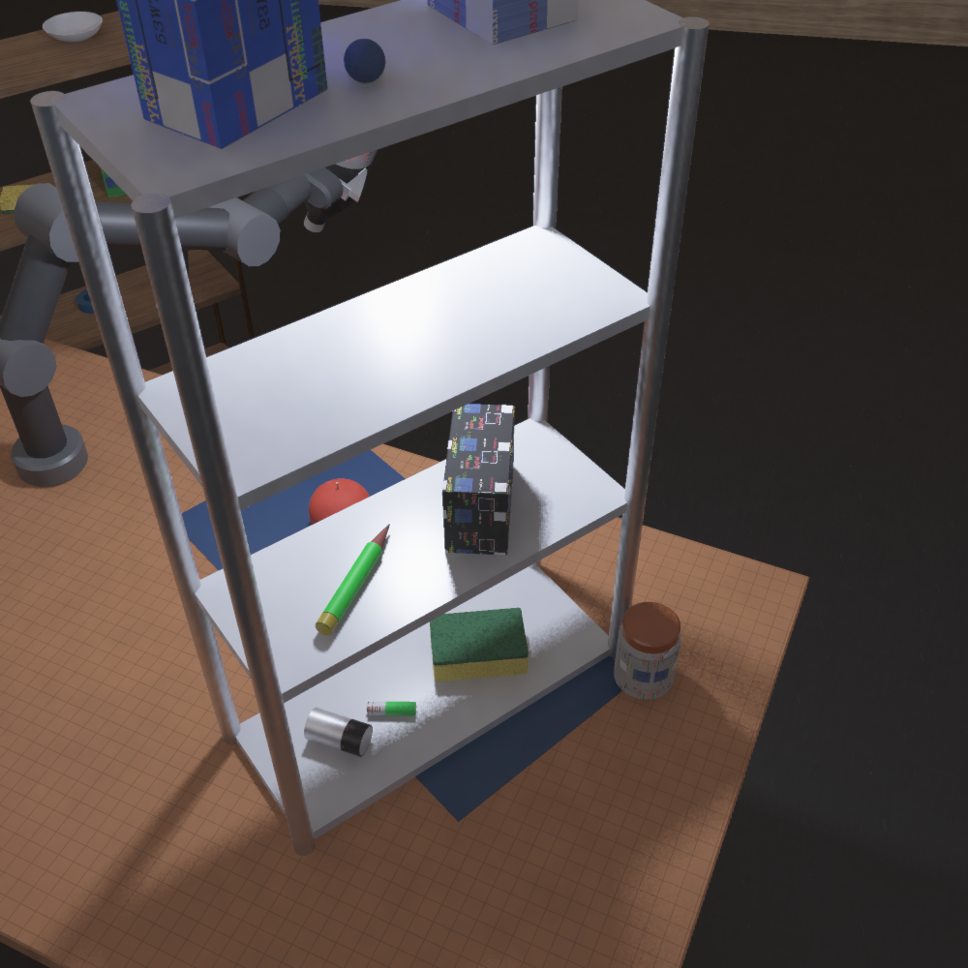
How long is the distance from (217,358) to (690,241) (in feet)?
7.49

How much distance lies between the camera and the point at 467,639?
119.6 cm

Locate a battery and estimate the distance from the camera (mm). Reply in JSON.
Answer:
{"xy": [338, 732], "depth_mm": 1120}

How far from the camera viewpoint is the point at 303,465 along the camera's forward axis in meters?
0.78

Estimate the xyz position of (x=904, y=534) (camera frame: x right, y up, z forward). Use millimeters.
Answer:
(821, -99, 2202)

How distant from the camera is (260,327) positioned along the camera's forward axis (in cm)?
269.9

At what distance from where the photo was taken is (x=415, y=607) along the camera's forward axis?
0.98 m

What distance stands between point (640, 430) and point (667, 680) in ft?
1.03

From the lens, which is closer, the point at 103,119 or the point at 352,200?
the point at 103,119

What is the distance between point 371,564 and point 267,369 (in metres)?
0.22

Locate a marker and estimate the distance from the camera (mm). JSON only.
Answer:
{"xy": [350, 584], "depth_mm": 981}

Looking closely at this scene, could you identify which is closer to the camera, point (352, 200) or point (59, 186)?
point (59, 186)

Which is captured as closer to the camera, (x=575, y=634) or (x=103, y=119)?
(x=103, y=119)

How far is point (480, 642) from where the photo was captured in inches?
46.97

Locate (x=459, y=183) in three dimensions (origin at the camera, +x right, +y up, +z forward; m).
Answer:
(-0.070, 0.847, 3.179)

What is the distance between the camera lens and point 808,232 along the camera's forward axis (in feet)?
9.79

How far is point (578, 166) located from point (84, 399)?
2.04 metres

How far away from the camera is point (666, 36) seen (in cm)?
75.2

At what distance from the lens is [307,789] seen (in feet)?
3.64
